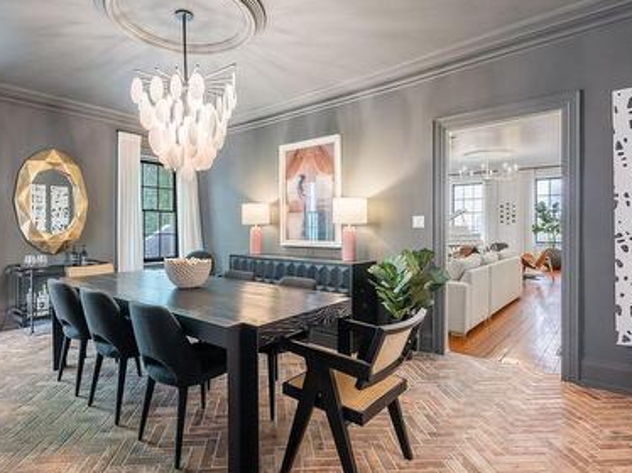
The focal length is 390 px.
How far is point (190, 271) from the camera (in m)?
2.96
